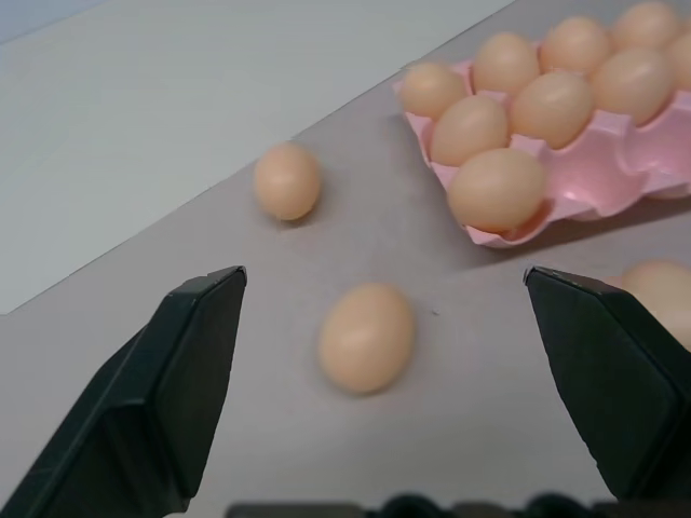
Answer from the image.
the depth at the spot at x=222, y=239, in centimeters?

24.8 cm

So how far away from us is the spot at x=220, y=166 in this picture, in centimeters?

28.8 cm

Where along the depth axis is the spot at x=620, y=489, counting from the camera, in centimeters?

6.9 cm

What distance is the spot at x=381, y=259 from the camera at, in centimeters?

22.5 cm

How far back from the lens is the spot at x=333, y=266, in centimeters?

22.7 cm

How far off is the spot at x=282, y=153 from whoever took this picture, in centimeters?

23.7 cm

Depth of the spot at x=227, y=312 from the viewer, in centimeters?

9.0 cm

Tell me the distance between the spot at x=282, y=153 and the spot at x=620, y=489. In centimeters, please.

21.0 cm

